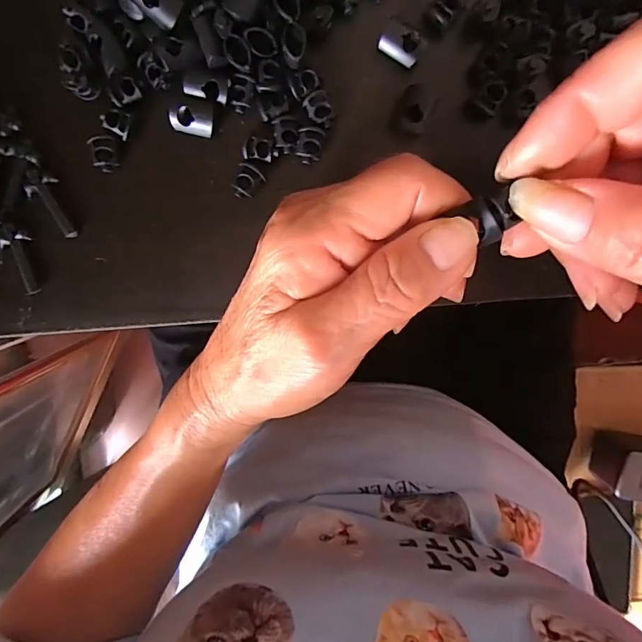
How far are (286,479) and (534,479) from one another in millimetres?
183

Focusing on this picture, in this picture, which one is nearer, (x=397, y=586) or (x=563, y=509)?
(x=397, y=586)

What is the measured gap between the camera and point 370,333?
12.5 centimetres

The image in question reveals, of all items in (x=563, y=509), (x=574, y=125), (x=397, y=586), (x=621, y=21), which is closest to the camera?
(x=574, y=125)

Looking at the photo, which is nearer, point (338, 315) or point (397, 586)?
point (338, 315)

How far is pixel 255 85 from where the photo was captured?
0.175 meters

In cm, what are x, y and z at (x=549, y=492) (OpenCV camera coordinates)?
(16.9, 12.4, 33.0)

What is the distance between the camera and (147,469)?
0.618 feet

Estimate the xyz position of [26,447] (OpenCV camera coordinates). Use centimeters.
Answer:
(-50.6, 21.3, 71.6)

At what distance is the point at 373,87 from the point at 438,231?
101 mm

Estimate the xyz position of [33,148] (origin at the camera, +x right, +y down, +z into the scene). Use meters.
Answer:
(-0.137, -0.083, 0.186)

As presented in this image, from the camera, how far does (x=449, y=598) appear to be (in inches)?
8.29

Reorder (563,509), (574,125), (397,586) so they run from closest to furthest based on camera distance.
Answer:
(574,125), (397,586), (563,509)

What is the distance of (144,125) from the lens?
183mm

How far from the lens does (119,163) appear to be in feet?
0.608

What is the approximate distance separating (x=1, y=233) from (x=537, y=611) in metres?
0.305

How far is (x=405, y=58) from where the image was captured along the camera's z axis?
0.174 meters

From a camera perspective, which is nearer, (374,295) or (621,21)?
(374,295)

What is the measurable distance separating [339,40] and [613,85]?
0.120 metres

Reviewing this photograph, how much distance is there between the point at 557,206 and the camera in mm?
115

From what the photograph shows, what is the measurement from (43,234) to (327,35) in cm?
16.1

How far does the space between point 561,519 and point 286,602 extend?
224 mm

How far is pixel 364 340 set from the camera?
125mm
